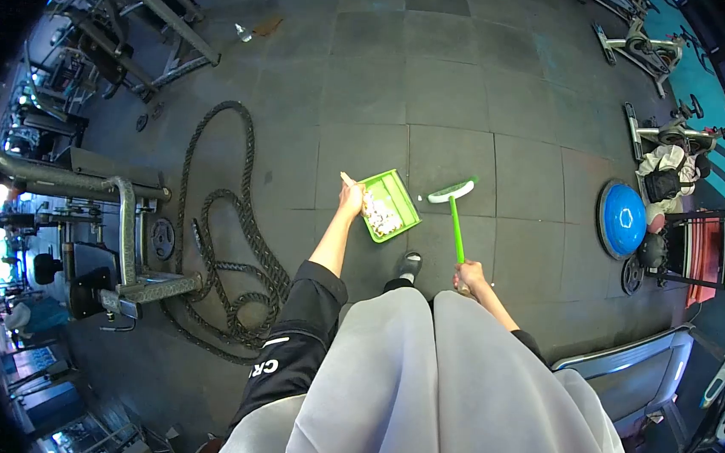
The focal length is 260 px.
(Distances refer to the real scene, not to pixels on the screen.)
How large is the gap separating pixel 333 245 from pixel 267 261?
3.336ft

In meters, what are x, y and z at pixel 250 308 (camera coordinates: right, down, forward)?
(-0.638, 0.459, 1.348)

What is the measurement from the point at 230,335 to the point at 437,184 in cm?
146.3

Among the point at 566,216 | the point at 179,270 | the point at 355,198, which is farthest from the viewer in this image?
the point at 179,270

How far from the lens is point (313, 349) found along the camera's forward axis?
285mm

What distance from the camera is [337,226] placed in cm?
49.6

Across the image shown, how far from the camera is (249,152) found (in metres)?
1.399

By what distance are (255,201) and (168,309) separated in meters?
1.013

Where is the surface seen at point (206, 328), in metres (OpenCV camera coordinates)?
(-0.997, 0.627, 1.363)

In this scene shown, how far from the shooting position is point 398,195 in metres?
1.337

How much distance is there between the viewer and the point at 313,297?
0.353m

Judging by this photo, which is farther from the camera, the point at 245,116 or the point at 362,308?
the point at 245,116

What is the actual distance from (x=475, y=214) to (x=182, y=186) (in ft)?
5.845

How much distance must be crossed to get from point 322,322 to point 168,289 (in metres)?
1.282

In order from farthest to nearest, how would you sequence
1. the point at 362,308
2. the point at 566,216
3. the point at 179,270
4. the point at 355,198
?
the point at 179,270 > the point at 566,216 > the point at 355,198 > the point at 362,308

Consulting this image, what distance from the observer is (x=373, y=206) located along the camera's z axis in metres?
1.354

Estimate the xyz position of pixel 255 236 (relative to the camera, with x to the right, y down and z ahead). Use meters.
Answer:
(-0.586, 0.049, 1.363)

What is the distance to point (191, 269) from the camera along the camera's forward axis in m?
1.351

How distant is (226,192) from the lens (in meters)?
1.396

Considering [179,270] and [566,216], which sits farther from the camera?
[179,270]

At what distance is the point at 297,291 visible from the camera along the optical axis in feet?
1.153

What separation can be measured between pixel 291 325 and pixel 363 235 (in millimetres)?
1056

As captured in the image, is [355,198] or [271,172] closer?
[355,198]
